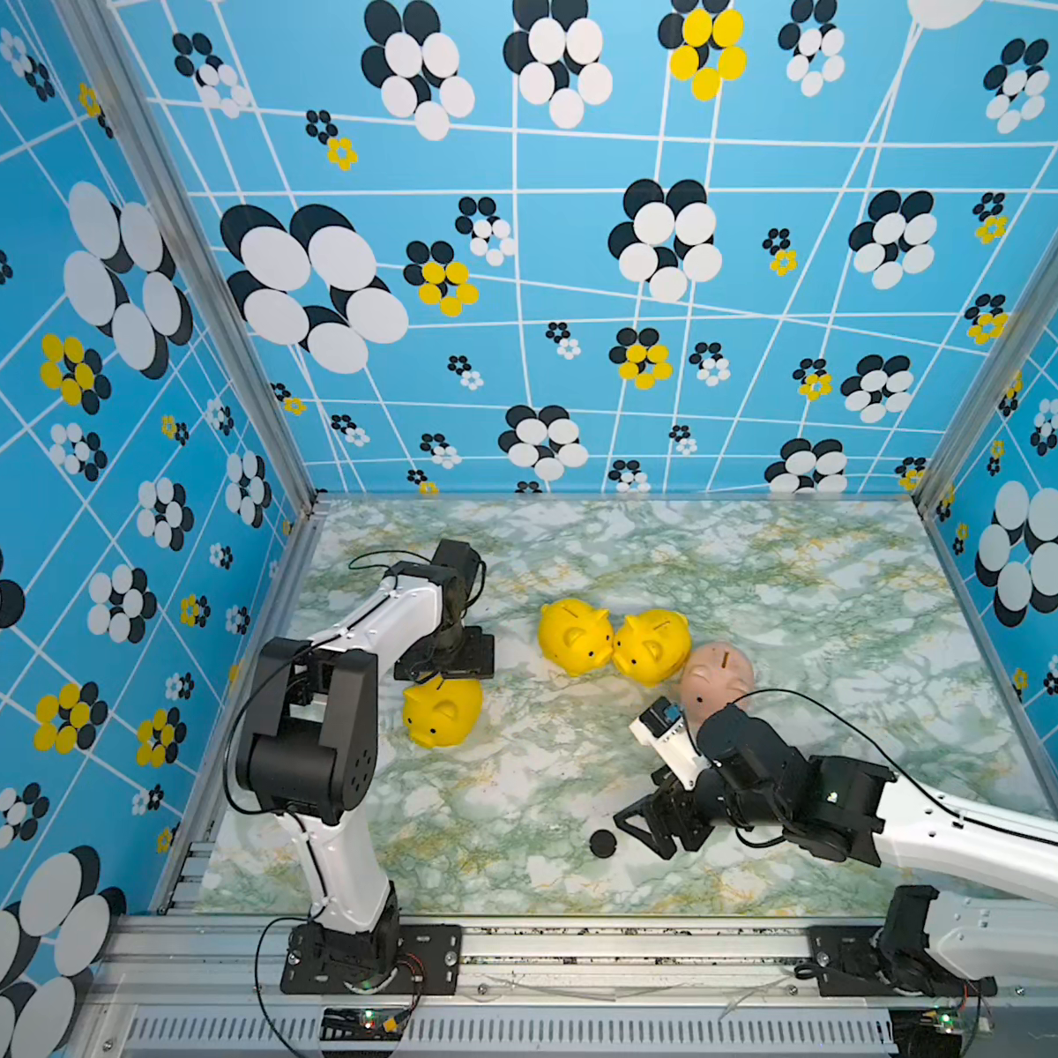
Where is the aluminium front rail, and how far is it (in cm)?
(994, 1030), 69.7 cm
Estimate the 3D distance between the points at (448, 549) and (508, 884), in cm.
42.5
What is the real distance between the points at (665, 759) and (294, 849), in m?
0.36
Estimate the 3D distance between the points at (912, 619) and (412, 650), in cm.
78.9
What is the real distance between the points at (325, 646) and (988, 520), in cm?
106.3
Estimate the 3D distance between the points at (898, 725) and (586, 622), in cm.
47.5
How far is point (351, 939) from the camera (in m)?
0.64
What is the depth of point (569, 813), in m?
0.86
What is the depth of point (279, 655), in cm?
51.8
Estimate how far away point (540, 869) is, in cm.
82.3
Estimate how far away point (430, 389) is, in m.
1.09
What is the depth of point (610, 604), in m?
1.09
